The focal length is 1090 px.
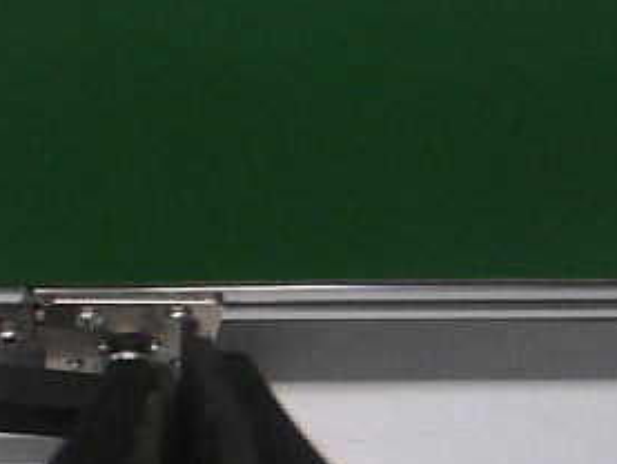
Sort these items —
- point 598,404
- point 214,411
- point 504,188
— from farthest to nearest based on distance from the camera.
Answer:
point 598,404, point 504,188, point 214,411

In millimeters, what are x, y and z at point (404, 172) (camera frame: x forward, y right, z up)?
(323, 28, 17)

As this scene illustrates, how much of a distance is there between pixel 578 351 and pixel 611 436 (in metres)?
0.03

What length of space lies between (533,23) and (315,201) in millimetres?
101

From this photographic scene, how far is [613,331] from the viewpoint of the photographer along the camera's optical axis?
1.267 ft

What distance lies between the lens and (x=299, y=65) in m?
0.34

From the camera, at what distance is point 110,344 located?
30.9 cm

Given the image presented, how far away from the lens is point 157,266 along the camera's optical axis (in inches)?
11.63

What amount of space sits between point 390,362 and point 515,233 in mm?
70

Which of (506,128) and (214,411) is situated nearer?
(214,411)

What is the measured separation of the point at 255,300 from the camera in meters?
0.30

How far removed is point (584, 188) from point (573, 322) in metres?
0.04

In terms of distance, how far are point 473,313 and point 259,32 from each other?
107 mm

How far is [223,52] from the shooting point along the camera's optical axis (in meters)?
0.33

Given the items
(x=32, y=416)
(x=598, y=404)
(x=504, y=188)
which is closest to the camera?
(x=32, y=416)

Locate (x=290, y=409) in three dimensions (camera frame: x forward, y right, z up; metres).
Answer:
(0.354, -0.006, -0.056)

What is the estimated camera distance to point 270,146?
32.0 centimetres

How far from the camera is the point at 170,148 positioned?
314mm

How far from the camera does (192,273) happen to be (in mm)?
296

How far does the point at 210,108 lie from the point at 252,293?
0.198ft

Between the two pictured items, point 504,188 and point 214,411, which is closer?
point 214,411

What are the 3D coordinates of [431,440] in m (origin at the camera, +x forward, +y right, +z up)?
(0.358, 0.038, -0.066)
